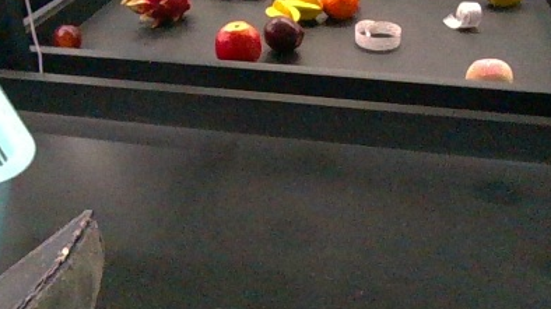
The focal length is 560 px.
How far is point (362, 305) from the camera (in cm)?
61.4
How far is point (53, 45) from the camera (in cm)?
118.5
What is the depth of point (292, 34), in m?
1.13
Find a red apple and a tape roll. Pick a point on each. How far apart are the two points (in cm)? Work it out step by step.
Red apple: at (238, 41), depth ≈ 108.7 cm
Tape roll: at (375, 37), depth ≈ 118.4 cm
Gap in the image plane ≈ 28.6 cm
Depth gap = 118.4 − 108.7 = 9.7 cm
Distance = √(gap in the image plane² + depth gap²) = √(28.6² + 9.7²) = 30.2 cm
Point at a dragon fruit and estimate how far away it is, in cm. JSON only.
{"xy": [164, 2], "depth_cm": 126.5}
